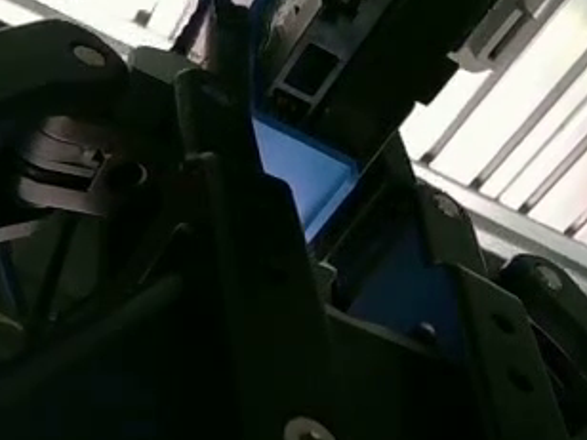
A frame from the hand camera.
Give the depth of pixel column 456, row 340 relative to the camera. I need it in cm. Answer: 9.6 cm or so.
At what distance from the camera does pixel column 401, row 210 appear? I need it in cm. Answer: Somewhere near 12.8 cm.
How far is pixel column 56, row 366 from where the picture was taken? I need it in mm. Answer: Roughly 70 mm from the viewpoint.
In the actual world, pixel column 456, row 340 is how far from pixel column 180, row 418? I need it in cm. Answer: It comes to 3.9 cm.
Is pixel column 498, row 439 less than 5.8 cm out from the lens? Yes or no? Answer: no
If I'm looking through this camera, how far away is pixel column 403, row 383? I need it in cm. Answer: Its depth is about 8.9 cm.
